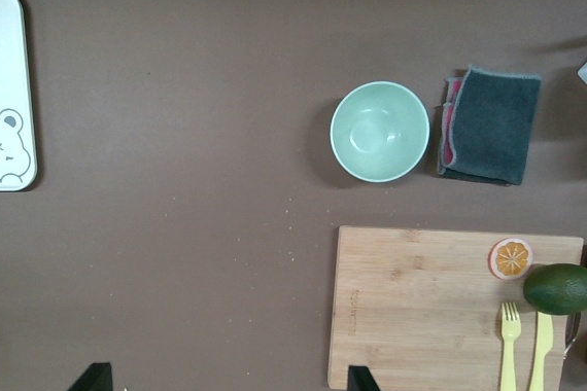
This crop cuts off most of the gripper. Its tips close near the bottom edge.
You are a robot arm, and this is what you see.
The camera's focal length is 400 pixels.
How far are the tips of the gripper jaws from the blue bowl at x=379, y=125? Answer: It's 439 millimeters.
